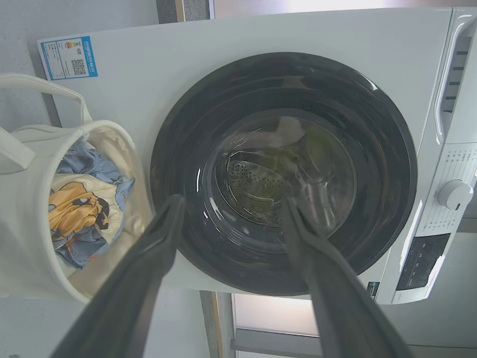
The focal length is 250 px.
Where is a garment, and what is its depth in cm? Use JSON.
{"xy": [85, 212], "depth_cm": 37.6}
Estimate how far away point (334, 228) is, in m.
0.522
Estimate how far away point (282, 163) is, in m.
0.530
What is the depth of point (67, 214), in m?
0.362
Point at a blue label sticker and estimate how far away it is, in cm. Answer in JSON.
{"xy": [69, 57], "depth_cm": 44.7}
